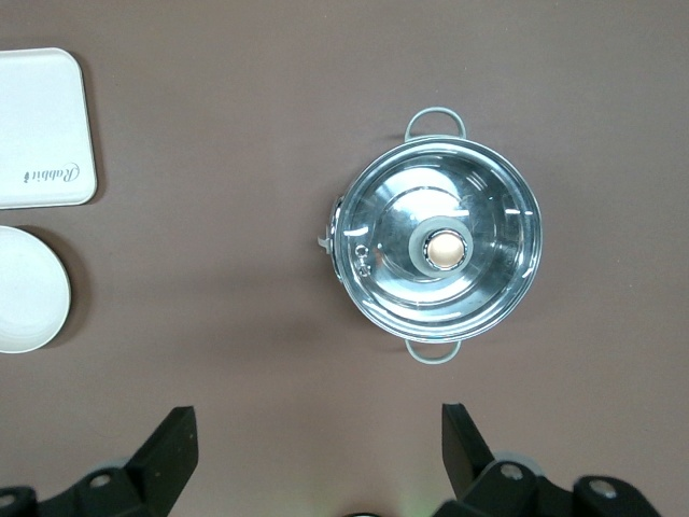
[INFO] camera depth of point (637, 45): 56 cm
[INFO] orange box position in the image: No orange box in view
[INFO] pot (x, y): (436, 253)
